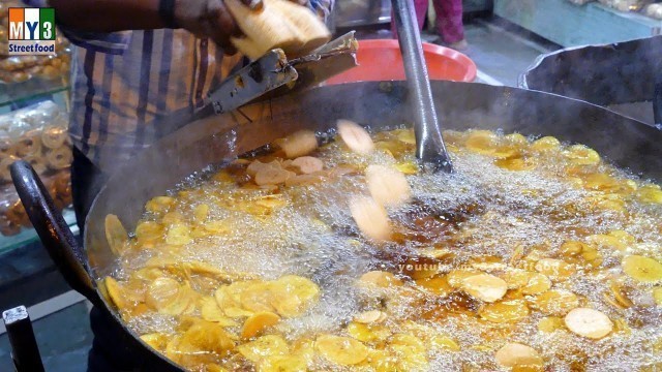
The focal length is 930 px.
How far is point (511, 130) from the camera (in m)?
1.25
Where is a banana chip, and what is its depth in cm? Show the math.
Location: (206, 339)
Endpoints: (180, 340), (232, 340)
Apparent span = 232 − 180 = 52 px
Actual span ≈ 4.8 cm
Depth = focal length × actual span / apparent span = 930 × 4.8 / 52 = 85.8 cm
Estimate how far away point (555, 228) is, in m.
1.02
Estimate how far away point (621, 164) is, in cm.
114.9
